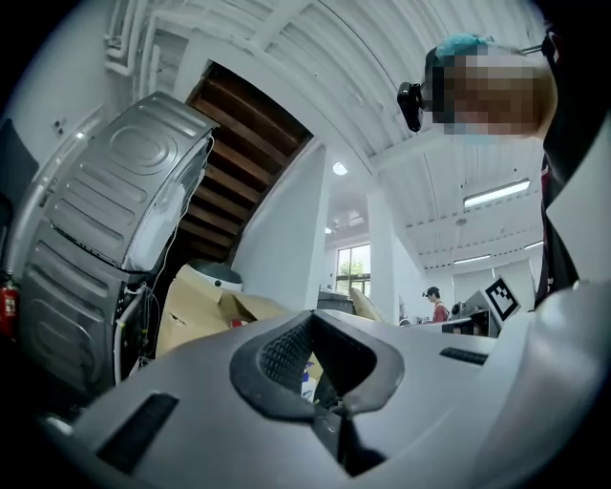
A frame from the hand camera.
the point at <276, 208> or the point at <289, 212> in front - the point at <289, 212>
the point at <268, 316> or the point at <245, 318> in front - the point at <268, 316>
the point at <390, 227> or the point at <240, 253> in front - the point at <390, 227>
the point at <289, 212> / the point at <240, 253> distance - 1.1 m
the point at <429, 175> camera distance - 1.5 m
